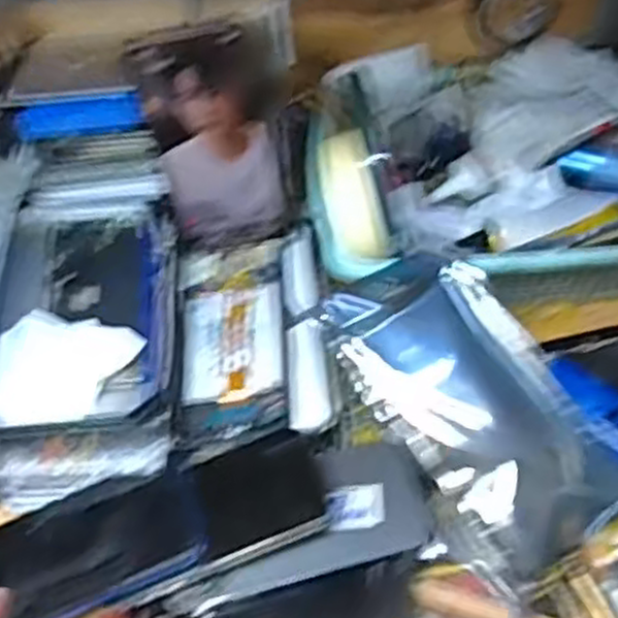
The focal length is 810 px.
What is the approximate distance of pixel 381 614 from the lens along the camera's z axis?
42.3 cm

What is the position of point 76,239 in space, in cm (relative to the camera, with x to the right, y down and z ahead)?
(-15.6, -4.6, 54.9)

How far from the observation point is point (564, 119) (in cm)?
54.6

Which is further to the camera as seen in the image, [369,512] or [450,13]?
[450,13]

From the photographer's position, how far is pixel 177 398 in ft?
1.62

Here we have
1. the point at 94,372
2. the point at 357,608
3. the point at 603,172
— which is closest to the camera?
the point at 357,608

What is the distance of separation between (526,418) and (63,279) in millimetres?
298

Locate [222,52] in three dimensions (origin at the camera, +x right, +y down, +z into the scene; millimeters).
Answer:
(-50, -148, 475)

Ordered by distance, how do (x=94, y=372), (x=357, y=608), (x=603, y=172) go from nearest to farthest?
(x=357, y=608)
(x=94, y=372)
(x=603, y=172)

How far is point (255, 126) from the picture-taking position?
507mm

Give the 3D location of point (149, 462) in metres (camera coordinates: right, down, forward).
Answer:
(-0.093, 0.090, 0.471)

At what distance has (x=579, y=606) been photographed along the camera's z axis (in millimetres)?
427

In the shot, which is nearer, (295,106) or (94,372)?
(94,372)

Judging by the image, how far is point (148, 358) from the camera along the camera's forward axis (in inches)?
19.15

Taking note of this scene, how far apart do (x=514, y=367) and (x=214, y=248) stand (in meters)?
0.22

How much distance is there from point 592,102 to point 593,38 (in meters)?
0.07

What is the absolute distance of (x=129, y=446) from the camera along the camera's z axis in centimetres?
47.0

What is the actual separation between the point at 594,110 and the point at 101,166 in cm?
33.6

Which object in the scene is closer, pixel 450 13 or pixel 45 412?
pixel 45 412

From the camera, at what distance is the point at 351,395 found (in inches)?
19.50

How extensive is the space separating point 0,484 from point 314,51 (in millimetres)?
361

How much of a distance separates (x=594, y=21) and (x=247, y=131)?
267 millimetres

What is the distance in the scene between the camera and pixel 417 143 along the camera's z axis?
2.007 feet
